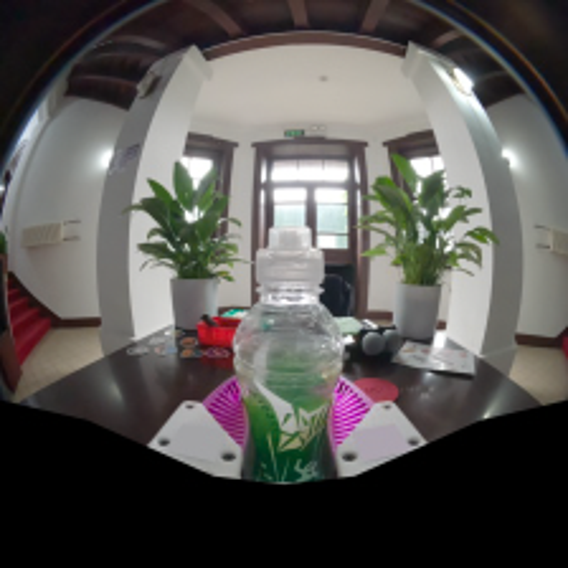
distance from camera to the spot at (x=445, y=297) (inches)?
roughly 107.2 inches

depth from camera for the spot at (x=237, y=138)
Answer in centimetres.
roughly 325.3 centimetres

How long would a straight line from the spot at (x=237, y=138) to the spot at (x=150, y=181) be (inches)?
roughly 137.2 inches

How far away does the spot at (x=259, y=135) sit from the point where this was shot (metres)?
roughly 3.220 metres

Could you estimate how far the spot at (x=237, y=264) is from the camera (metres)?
roughly 3.483 metres

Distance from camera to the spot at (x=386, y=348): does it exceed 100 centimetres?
no

